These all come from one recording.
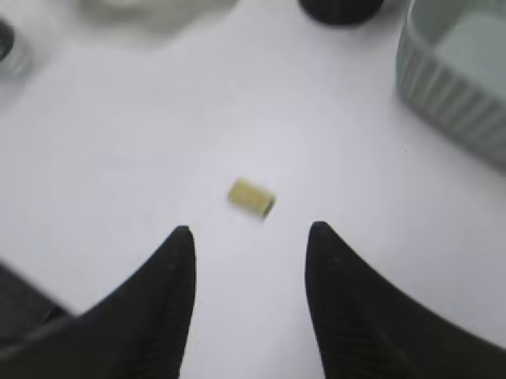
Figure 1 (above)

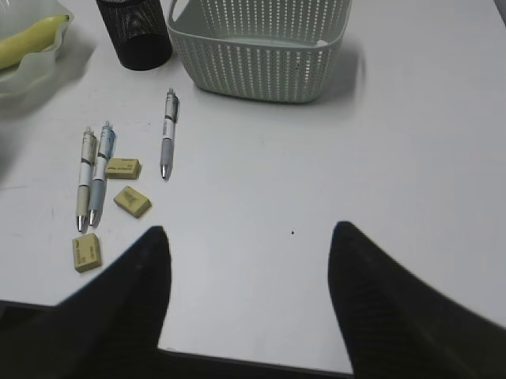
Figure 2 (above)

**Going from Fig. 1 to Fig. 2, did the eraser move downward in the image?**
yes

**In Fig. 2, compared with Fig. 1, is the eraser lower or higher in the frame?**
lower

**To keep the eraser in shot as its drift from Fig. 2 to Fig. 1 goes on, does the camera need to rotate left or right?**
right

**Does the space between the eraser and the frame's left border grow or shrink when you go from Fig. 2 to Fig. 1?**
grow

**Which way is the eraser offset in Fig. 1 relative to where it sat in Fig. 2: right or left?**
right

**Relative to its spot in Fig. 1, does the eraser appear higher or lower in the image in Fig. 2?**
lower

